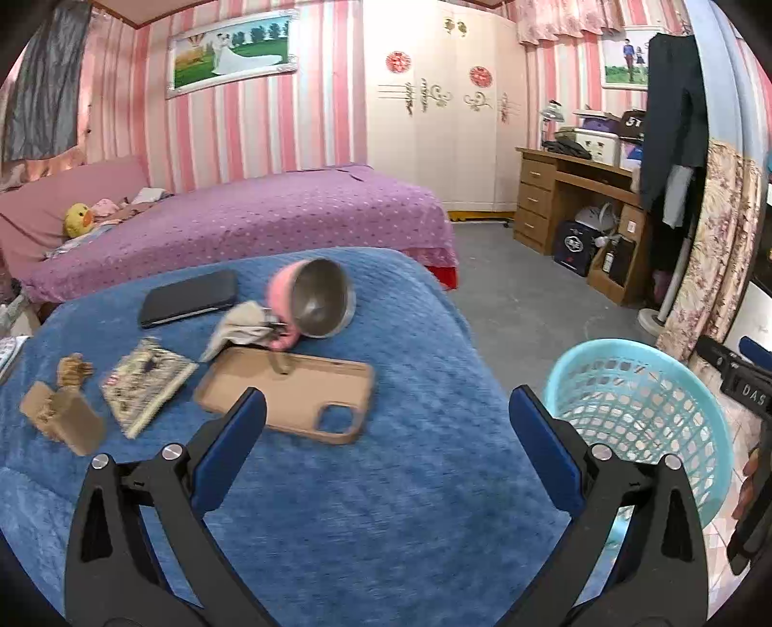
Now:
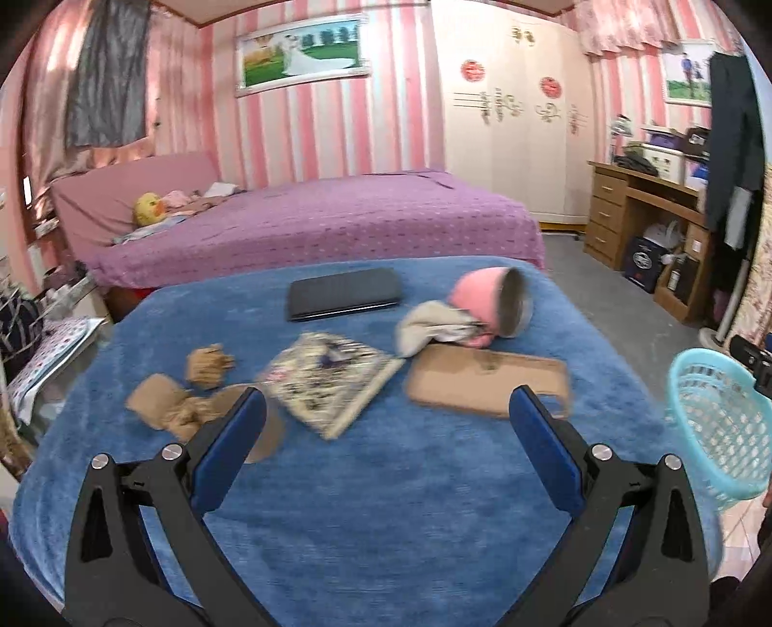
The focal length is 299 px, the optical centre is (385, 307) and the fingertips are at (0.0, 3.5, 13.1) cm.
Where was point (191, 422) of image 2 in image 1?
[46, 422]
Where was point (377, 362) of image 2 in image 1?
[175, 366]
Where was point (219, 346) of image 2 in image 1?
[79, 354]
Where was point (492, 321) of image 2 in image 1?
[289, 320]
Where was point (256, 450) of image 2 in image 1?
[81, 446]
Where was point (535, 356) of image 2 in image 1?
[339, 359]
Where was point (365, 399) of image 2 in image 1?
[159, 402]
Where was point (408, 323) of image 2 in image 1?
[222, 325]
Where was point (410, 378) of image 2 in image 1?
[205, 382]
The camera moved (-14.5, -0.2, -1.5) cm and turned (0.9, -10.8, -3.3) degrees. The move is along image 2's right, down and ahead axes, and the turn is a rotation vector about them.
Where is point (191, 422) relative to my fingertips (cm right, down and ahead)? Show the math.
In image 1: (46, 422)
Lens distortion: too large to triangulate
Depth ≈ 19.8 cm
Right of the camera ≈ -16.3 cm
Down from the camera ≈ 9.7 cm
From the fingertips = (right, down, depth) − fingertips = (-16.3, 9.7, 19.8) − (0.0, 3.5, 13.1) = (-16.3, 6.2, 6.7) cm
Is that point where the fingertips would close? no
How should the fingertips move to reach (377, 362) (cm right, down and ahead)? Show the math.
In image 1: (175, 366)
Lens distortion: too large to triangulate
Depth ≈ 26.9 cm
Right of the camera = (x − centre x) × depth ÷ focal length = (377 − 385) × 26.9 ÷ 299 = -0.7 cm
Down from the camera = (y − centre y) × depth ÷ focal length = (362 − 307) × 26.9 ÷ 299 = 4.9 cm
From the fingertips = (right, down, depth) − fingertips = (-0.7, 4.9, 26.9) − (0.0, 3.5, 13.1) = (-0.7, 1.4, 13.8) cm
Is that point where the fingertips would close? no
